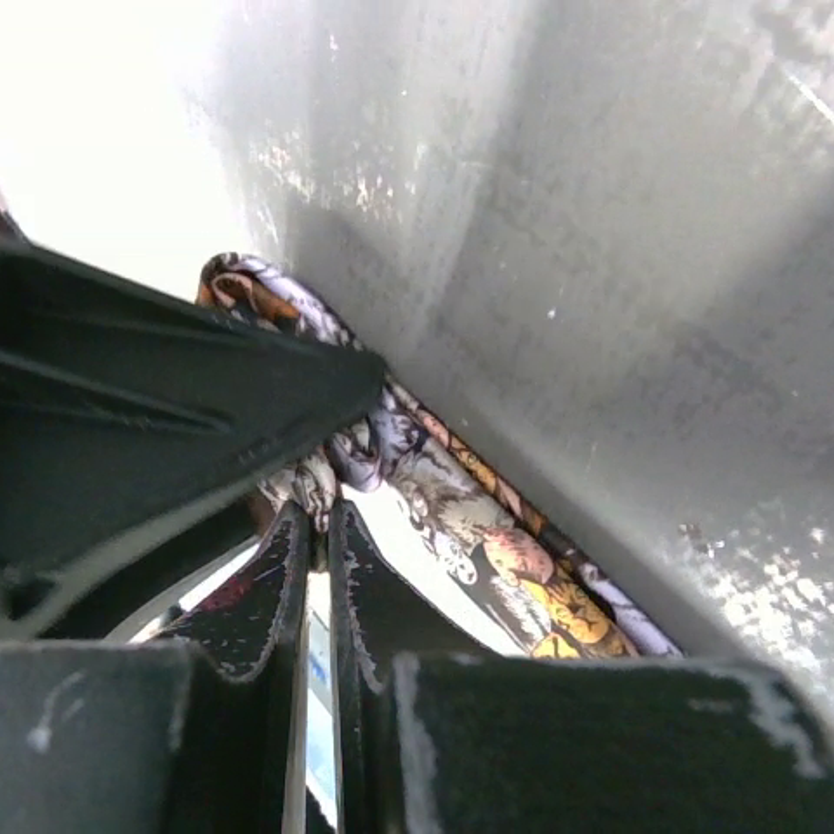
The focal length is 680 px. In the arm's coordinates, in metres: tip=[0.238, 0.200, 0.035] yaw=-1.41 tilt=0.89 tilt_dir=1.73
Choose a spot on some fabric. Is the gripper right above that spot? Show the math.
Fabric: at (466, 511)
Going straight down, the gripper lands at: (375, 479)
Error right in the picture ~ 0.023 m
Error up in the picture ~ 0.011 m, after correcting for the viewing angle (in raw pixels, the point is below the landing spot)
Picture right, in the arm's axes = (cos(yaw), sin(yaw)) = (cos(-1.41), sin(-1.41)) = (0.160, -0.987)
Picture up, in the arm's axes = (-sin(yaw), cos(yaw)) = (0.987, 0.160)
Move = error right * picture right + error up * picture up = 0.023 * (0.160, -0.987) + 0.011 * (0.987, 0.160) = (0.015, -0.021) m
New position = tip + move = (0.238, 0.200) + (0.015, -0.021) = (0.253, 0.179) m
Length of the move = sqrt(0.015**2 + (-0.021)**2) = 0.026 m
Lined up (within 0.02 m)? 0.026 >= 0.02, so no
